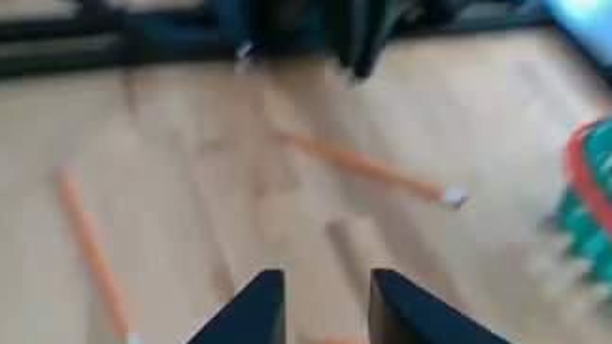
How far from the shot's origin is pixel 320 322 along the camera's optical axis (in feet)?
1.514

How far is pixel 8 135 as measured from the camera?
0.522 meters

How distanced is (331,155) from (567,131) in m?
0.276

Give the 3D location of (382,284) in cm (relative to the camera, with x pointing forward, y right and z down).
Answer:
(9.9, 1.2, 1.8)

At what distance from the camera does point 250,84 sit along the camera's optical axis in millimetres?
625

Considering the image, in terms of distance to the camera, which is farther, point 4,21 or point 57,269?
point 4,21

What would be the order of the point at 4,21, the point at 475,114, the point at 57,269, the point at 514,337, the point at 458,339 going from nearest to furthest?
the point at 458,339, the point at 57,269, the point at 514,337, the point at 4,21, the point at 475,114

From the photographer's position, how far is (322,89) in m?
0.642

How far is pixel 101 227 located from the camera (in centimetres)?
47.8

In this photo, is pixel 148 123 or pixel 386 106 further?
pixel 386 106

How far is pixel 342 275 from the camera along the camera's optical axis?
49.5 cm

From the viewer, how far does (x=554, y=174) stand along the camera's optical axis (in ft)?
2.044

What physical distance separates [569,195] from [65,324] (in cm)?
43.3

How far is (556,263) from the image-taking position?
21.49 inches

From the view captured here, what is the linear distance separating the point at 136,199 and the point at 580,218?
1.240 ft

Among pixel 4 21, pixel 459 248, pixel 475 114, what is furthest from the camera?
pixel 475 114

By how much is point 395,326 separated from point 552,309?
18.66 inches

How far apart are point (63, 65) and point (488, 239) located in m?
0.429

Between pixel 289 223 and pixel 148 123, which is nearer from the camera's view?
pixel 289 223

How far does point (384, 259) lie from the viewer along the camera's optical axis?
51.3cm

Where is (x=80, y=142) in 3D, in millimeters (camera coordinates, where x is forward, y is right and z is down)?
(533, -200, -26)

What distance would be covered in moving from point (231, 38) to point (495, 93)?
0.298 m

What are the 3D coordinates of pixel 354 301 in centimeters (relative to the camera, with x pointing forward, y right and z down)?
(48.0, 3.7, 10.2)
